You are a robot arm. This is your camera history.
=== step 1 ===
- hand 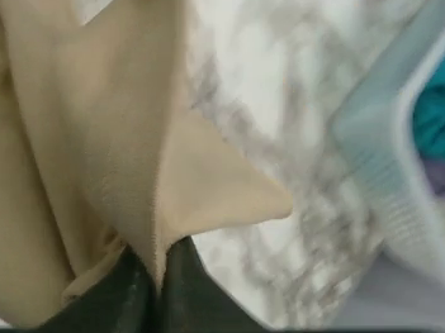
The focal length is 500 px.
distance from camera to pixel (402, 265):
60 cm
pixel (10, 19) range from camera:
27 cm
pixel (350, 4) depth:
54 cm
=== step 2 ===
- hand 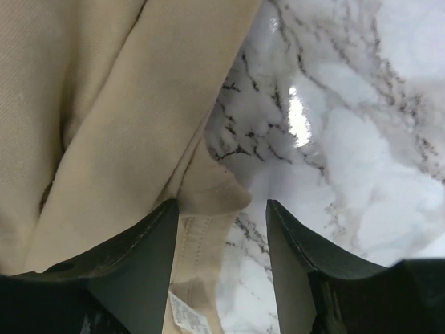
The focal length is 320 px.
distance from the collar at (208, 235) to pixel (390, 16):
13 cm
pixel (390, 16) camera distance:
11 cm
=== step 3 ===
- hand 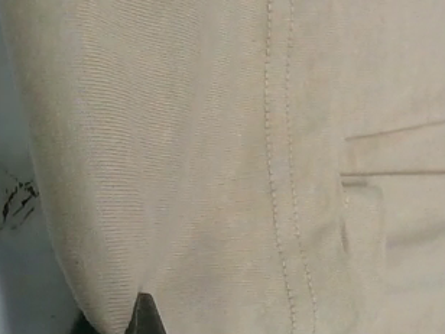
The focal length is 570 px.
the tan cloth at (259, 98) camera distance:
18 cm
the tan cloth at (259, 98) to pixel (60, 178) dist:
8 cm
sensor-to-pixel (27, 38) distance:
12 cm
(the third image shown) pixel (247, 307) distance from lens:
18 cm
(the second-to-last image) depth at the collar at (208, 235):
17 cm
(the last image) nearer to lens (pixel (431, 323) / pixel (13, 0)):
Pixel (13, 0)
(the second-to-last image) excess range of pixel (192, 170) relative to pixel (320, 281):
8 cm
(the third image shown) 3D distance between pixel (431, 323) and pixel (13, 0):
19 cm
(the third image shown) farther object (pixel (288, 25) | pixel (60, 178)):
Pixel (288, 25)
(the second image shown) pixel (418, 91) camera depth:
13 cm
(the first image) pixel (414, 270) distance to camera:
59 cm
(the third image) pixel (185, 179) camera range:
16 cm
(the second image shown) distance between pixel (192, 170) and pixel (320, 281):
9 cm
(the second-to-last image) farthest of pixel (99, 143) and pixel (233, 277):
Pixel (233, 277)
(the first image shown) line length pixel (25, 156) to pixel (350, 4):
40 cm
